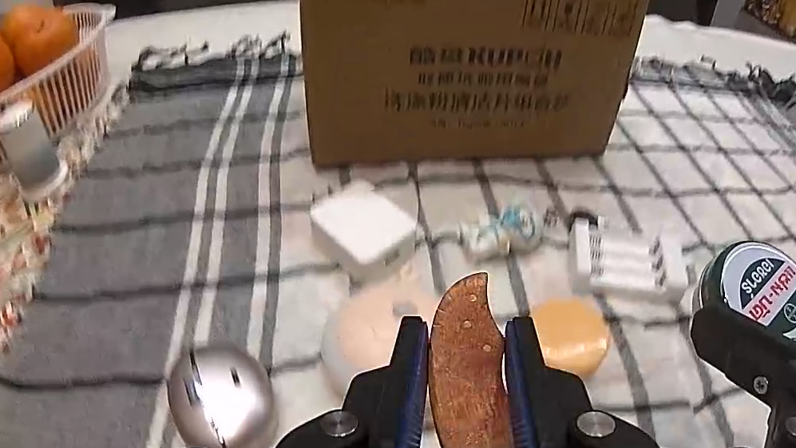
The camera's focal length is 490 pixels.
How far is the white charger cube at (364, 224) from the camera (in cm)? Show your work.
Actual size ≈ 5.0 cm
Edge pixels: (333, 260), (388, 199)
Size in the image = √((388 − 333)² + (260 − 199)²) = 82 px
Depth = focal length × actual size / size in the image = 490 × 5.0 / 82 = 29.9 cm
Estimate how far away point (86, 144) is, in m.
0.345
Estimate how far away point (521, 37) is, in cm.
30.3
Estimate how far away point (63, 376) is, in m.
0.194
